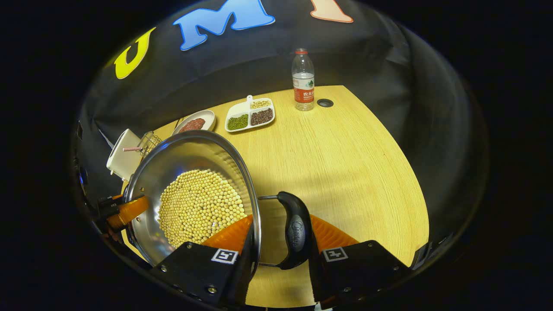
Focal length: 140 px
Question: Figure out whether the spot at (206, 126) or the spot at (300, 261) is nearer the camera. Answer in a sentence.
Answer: From the camera's viewpoint, the closer of the spot at (300, 261) and the spot at (206, 126) is the spot at (300, 261).

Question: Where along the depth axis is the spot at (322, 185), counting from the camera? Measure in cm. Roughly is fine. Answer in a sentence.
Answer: The distance between the lens and the spot at (322, 185) is 26 cm.

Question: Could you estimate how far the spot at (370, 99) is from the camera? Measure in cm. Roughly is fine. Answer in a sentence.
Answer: The image puts the spot at (370, 99) at a depth of 49 cm.

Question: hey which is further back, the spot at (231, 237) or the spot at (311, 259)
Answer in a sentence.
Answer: Of the spot at (231, 237) and the spot at (311, 259), the camera is farther from the spot at (231, 237).

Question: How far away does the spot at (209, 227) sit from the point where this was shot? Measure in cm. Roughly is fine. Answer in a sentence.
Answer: The depth of the spot at (209, 227) is 16 cm.

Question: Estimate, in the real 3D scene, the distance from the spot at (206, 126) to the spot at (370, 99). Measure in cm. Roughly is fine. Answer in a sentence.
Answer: distance from the spot at (206, 126) to the spot at (370, 99) is roughly 72 cm

